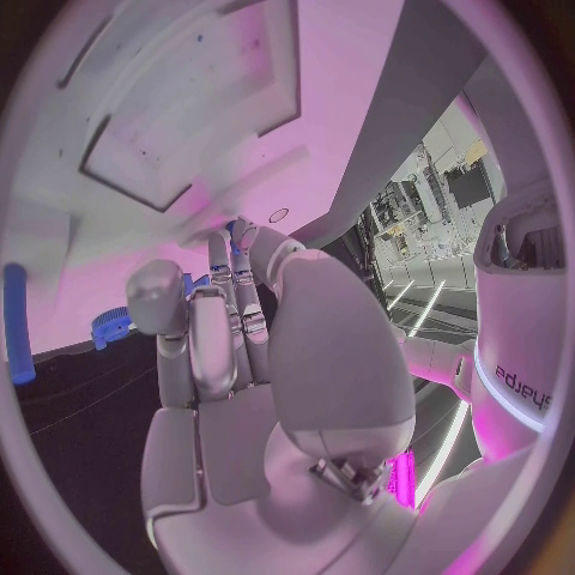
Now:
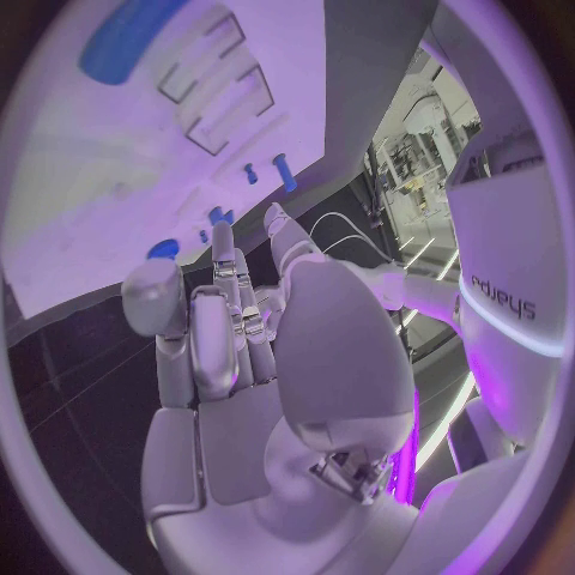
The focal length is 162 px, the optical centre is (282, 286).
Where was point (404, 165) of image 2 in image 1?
[386, 212]
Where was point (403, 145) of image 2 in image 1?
[385, 193]
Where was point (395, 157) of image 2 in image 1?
[378, 204]
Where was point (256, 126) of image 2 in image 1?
[257, 159]
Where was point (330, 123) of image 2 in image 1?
[348, 173]
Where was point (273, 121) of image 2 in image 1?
[284, 156]
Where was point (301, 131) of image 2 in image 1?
[315, 178]
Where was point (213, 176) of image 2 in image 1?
[179, 236]
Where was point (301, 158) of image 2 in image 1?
[305, 213]
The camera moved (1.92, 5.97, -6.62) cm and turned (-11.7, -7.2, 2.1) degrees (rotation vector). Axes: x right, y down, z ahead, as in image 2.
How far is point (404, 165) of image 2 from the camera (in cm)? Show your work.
Same point in image 1: (386, 212)
Lens distortion: too large to triangulate
Depth ≈ 197.2 cm
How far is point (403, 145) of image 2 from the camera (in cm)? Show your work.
Same point in image 1: (385, 193)
Lens distortion: too large to triangulate
Depth ≈ 183.6 cm
